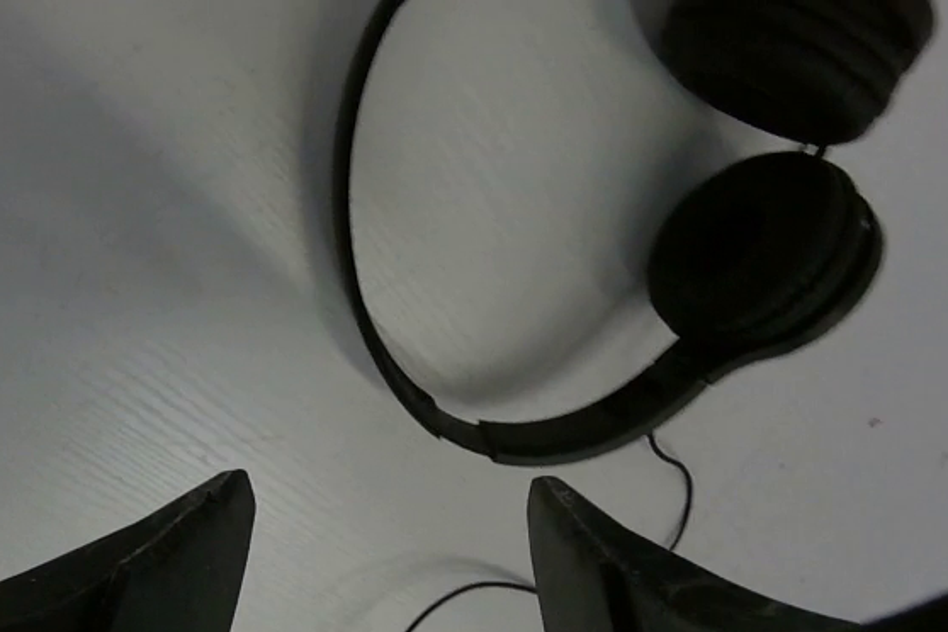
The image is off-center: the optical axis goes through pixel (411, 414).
(1) Determine where the headphones lies with respect to the gripper's fingertips, reporting x, y, z in cm with camera axes x right, y down, z forward.
Solution: (11.7, -6.6, 5.6)
(2) Locate the earcup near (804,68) relative to the gripper fingertips. Express the answer as x, y, z in cm on the camera axes x right, y down, z forward.
Solution: (11.6, -11.4, 3.7)
